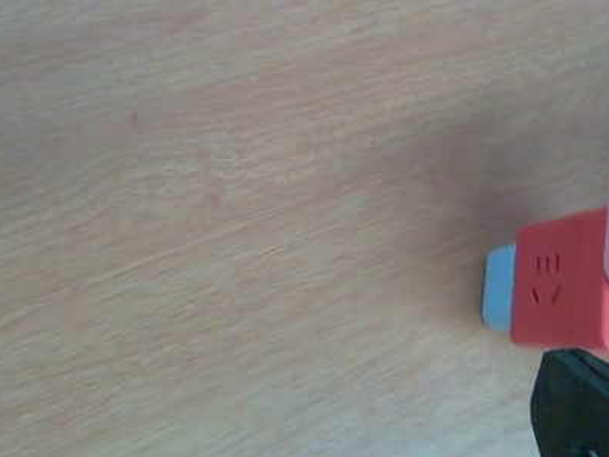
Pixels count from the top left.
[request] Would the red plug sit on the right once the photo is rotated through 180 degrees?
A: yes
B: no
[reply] B
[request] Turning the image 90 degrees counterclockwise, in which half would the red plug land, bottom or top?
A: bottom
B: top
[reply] B
